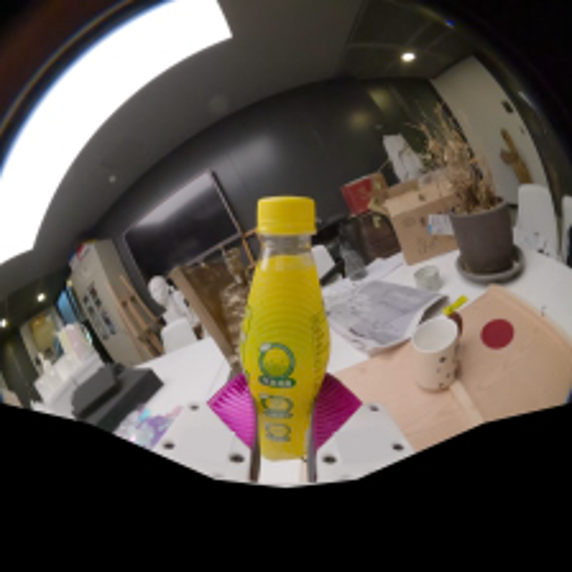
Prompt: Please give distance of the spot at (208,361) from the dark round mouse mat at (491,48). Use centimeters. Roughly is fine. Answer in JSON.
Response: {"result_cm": null}

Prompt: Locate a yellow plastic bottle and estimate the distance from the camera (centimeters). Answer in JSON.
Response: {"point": [284, 333], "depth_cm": 10}

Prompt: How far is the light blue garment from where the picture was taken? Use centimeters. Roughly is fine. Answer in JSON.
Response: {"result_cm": null}

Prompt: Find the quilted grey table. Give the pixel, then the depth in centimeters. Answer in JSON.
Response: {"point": null, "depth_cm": null}

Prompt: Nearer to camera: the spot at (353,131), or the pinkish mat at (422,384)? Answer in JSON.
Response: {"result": "pinkish mat at (422,384)"}

